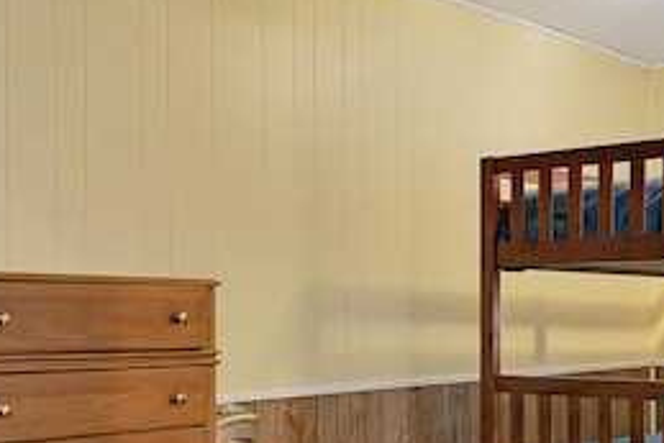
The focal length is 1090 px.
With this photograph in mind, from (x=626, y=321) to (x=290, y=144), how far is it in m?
2.36

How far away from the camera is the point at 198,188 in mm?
3581

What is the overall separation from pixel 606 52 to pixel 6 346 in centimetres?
373

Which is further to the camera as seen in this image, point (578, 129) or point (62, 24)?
point (578, 129)

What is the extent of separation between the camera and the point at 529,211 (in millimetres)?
3609

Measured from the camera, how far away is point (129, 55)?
3.44 metres

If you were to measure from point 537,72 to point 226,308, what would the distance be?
2.10 metres

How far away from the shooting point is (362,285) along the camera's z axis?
4069 mm

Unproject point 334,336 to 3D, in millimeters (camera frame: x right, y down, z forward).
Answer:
(12, 419, 3938)

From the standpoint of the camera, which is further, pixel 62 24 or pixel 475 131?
pixel 475 131

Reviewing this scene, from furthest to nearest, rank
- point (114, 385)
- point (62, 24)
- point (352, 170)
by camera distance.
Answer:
point (352, 170) → point (62, 24) → point (114, 385)

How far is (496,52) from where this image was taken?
4.75 metres

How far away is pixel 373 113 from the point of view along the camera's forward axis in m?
4.18

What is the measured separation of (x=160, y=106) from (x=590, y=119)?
8.26 feet

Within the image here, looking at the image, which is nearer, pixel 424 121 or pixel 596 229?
pixel 596 229

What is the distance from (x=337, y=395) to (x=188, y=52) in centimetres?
129

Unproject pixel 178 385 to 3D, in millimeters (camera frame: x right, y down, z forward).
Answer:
(-396, 427, 2839)

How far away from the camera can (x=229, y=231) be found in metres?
3.66

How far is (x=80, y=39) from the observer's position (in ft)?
10.9

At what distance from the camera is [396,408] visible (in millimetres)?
4123

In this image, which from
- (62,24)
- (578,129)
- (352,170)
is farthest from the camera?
(578,129)

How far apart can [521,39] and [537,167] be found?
4.87 ft

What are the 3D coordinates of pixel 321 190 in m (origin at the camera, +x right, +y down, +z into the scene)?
(-0.03, -0.11, 3.97)
